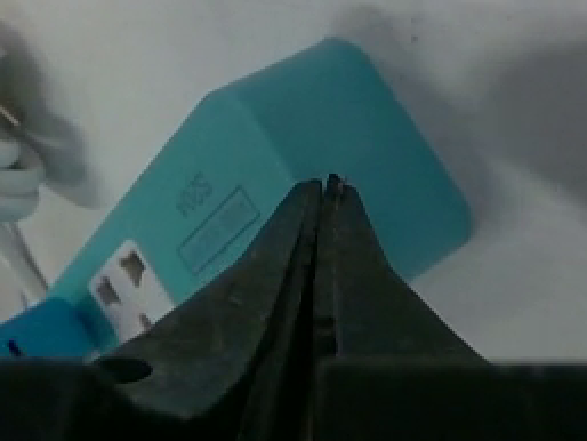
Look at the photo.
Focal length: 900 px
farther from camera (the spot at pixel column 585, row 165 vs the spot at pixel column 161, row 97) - The spot at pixel column 161, row 97
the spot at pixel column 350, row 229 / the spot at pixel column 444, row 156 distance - 5 cm
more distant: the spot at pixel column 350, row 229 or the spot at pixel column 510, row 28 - The spot at pixel column 510, row 28
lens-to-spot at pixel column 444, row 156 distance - 17 cm
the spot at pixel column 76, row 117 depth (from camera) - 27 cm
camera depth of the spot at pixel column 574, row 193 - 15 cm
